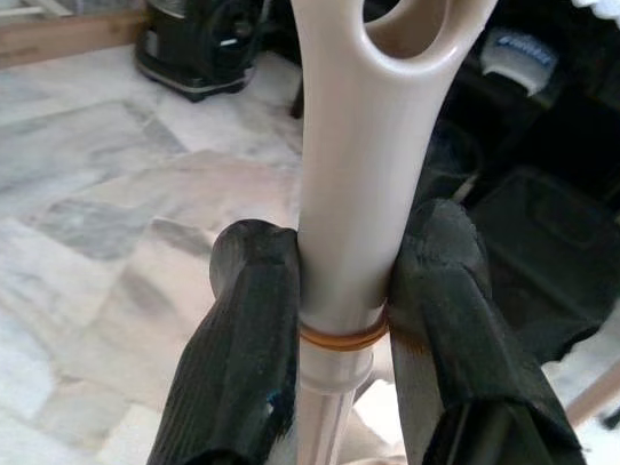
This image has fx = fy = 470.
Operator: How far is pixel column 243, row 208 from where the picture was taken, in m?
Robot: 1.218 meters
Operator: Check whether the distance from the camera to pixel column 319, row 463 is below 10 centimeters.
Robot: No
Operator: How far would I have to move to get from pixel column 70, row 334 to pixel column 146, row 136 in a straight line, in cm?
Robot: 62.4 centimeters
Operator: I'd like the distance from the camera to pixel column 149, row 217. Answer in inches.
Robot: 43.4 inches
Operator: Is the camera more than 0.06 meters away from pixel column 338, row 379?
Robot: Yes
